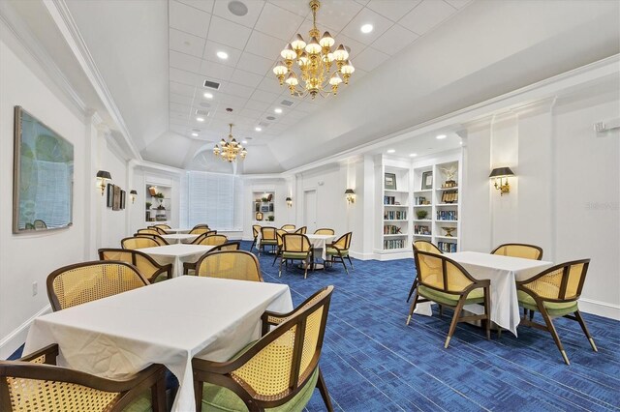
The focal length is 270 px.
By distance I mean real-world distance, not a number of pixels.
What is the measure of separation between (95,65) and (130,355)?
12.3 ft

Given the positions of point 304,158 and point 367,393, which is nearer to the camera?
point 367,393

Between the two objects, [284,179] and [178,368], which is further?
[284,179]

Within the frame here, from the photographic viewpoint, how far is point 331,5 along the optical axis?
3.31m

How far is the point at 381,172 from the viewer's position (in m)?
7.33

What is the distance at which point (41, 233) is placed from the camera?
282cm

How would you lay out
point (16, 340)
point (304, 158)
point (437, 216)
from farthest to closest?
point (304, 158)
point (437, 216)
point (16, 340)

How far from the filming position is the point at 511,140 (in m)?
4.23

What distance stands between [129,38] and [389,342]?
15.6 ft

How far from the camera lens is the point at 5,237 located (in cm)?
227

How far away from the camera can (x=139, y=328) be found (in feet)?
3.96

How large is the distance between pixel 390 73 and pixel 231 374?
16.6 ft

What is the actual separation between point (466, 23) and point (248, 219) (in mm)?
10356

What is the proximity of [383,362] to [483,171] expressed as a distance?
145 inches

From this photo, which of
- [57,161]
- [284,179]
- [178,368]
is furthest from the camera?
[284,179]

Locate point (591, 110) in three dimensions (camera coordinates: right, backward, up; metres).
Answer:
(3.57, -3.45, 1.21)

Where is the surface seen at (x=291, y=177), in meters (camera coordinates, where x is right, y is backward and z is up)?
(-0.78, -11.25, 1.18)

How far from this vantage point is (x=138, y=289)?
71.8 inches

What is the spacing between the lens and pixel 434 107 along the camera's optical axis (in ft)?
16.3

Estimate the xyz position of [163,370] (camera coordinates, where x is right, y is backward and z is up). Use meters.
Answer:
(-0.62, -1.16, -0.70)

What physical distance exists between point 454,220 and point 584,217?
3180 millimetres

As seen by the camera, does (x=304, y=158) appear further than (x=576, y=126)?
Yes

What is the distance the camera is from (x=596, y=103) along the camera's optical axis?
134 inches
